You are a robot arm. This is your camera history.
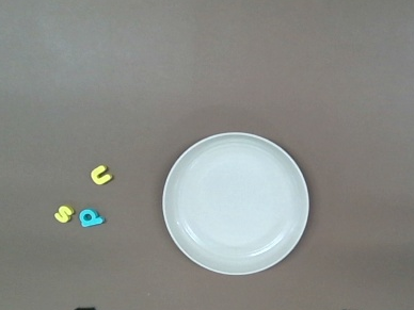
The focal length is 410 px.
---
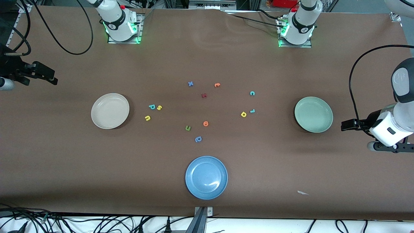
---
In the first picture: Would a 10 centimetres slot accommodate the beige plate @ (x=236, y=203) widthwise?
nope
